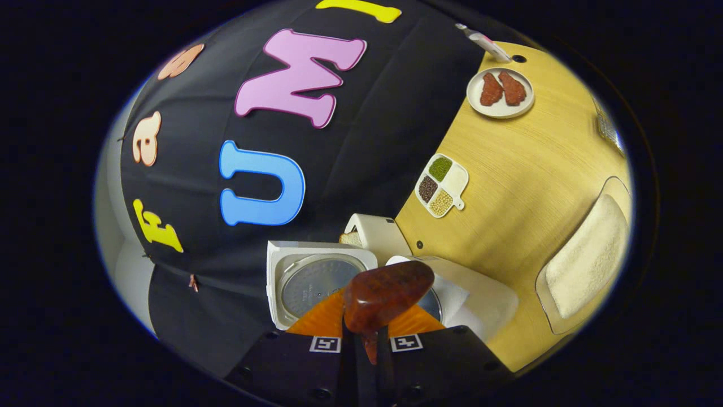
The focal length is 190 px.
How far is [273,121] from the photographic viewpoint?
1.312 ft

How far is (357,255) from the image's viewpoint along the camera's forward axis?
0.34 metres

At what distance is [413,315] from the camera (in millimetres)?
87

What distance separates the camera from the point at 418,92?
0.43 m

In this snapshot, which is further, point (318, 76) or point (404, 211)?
point (404, 211)

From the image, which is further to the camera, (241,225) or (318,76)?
(241,225)

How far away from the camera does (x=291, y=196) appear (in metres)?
0.54

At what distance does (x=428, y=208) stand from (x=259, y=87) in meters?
0.62

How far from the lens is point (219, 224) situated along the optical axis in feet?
1.59

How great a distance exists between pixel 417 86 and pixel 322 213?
57.4 cm

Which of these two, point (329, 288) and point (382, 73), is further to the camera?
point (382, 73)

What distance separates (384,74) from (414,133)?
235 millimetres

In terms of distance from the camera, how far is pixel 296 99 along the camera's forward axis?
0.38 m

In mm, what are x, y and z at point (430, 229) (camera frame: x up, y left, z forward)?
(-68, -194, 489)

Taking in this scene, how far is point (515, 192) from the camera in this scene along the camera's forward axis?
267 mm

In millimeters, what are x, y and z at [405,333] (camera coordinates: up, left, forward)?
(-72, -21, 68)

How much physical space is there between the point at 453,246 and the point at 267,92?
676 millimetres
